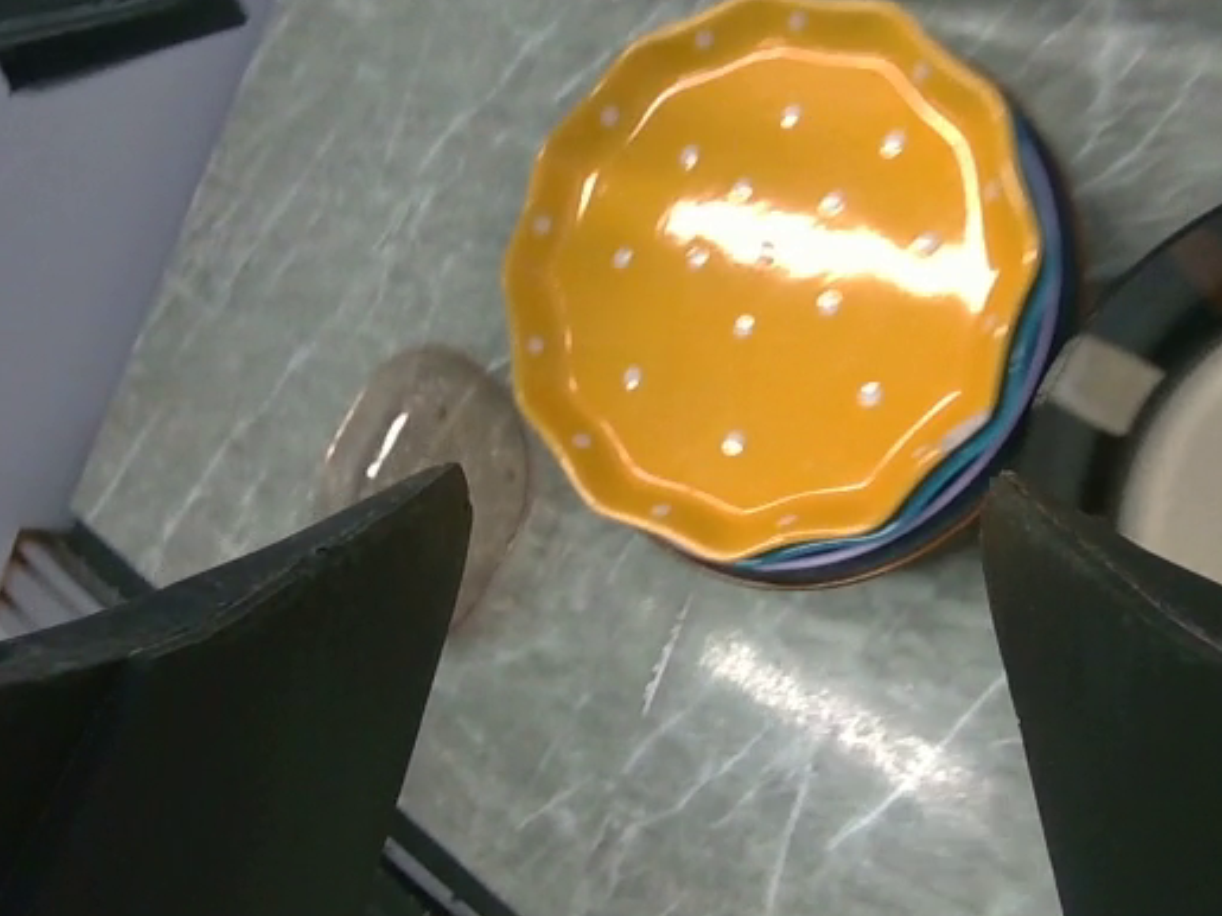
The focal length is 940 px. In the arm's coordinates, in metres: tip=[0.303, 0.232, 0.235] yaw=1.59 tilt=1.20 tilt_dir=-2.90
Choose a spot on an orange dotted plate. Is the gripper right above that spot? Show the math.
Orange dotted plate: pixel (772, 257)
Going straight down, the gripper lands at: (1047, 570)
Offset right in the picture ≈ -0.068 m
Offset up in the picture ≈ 0.105 m
Picture right, in the arm's axes = (cos(yaw), sin(yaw)) = (cos(1.59), sin(1.59)) = (-0.019, 1.000)
Picture up, in the arm's axes = (-sin(yaw), cos(yaw)) = (-1.000, -0.019)
Move = offset right · picture right + offset up · picture up = -0.068 · (-0.019, 1.000) + 0.105 · (-1.000, -0.019) = (-0.104, -0.070) m
Goal = tip + move = (0.303, 0.232) + (-0.104, -0.070) = (0.199, 0.162) m
Length of the move = √((-0.104)² + (-0.070)²) = 0.125 m
Lined up (within 0.02 m)? 0.125 ≥ 0.02, so no
